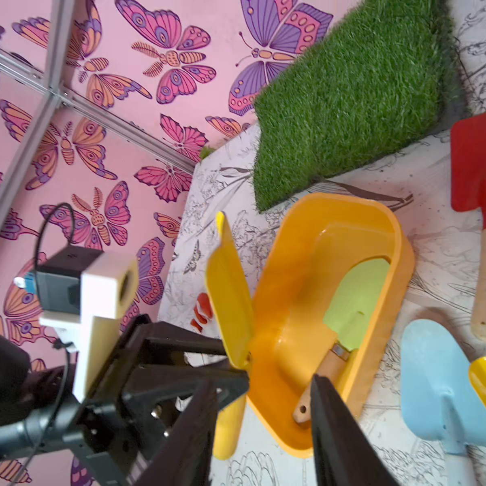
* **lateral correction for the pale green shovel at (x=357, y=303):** right
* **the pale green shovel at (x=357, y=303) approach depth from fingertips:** 0.186 metres
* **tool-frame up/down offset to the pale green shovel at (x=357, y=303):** down by 0.112 metres
